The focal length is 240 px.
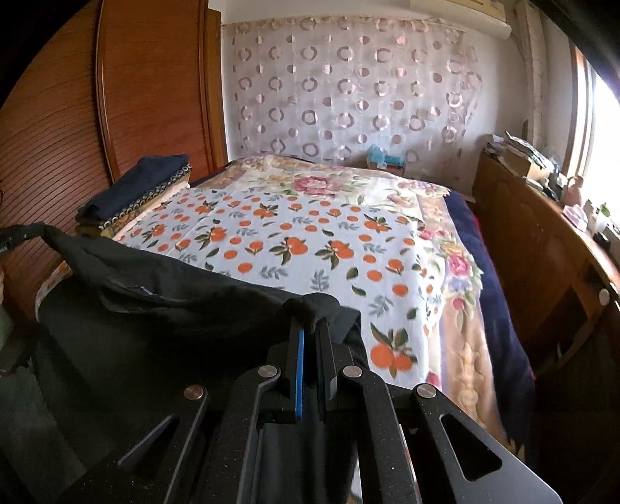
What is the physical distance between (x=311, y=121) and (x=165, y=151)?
132.3cm

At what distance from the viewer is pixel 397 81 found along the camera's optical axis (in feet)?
4.610

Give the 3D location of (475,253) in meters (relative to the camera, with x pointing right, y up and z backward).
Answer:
(0.556, 0.036, -0.655)

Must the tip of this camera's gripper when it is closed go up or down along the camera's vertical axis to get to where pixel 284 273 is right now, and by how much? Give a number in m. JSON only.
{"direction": "up", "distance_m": 0.027}

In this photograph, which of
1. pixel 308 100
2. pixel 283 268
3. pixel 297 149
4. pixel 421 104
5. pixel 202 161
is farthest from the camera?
pixel 297 149

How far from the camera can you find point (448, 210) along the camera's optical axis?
2.968 ft

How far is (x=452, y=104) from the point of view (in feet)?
4.401

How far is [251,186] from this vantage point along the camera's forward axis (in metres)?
1.019

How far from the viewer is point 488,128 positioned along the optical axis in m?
1.341

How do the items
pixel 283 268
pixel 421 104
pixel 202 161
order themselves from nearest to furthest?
pixel 283 268 → pixel 202 161 → pixel 421 104

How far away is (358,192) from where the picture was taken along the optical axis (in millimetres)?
978

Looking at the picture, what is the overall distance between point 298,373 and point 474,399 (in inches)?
16.79

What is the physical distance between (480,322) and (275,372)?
558 mm

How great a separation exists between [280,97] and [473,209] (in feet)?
6.316

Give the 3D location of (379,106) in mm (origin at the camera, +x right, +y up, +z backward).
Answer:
(580, 1296, -1585)

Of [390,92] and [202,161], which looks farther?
[390,92]

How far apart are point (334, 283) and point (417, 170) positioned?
6.459ft

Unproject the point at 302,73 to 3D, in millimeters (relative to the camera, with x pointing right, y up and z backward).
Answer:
(-49, 1621, -1550)

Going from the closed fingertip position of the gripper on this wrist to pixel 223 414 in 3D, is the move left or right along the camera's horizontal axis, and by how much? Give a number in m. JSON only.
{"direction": "left", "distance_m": 0.027}

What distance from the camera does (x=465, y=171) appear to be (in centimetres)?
163.0

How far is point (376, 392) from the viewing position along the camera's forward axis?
0.203ft

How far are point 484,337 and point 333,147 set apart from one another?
1.922m

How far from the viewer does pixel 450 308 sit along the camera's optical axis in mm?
475

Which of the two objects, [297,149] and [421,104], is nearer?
[421,104]

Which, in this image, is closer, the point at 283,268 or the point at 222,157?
the point at 283,268

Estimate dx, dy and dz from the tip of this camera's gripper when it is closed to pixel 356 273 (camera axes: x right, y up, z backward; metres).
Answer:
(0.051, 0.026, -0.128)

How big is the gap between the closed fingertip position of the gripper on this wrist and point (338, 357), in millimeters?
47
